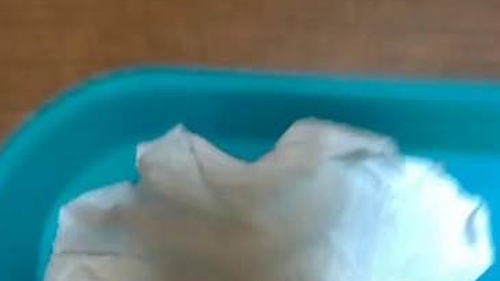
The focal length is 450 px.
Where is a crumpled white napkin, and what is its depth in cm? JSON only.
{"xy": [258, 240], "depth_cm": 9.4}
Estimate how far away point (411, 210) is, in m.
0.106
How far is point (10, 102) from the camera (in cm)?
13.8
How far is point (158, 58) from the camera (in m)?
0.135
